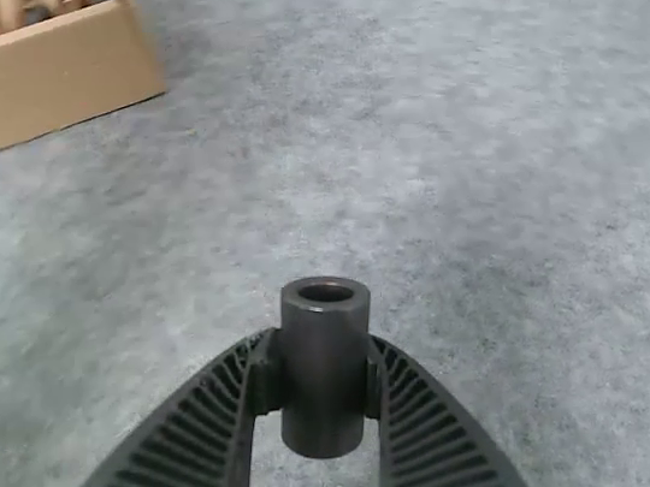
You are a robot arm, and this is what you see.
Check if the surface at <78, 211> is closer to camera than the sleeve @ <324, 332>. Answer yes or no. No.
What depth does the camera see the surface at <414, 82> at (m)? 0.335 metres.
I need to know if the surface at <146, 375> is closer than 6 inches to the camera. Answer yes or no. No.
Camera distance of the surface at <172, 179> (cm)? 31.8 centimetres.
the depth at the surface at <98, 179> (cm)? 32.1 centimetres.
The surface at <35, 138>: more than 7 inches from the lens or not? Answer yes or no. Yes.
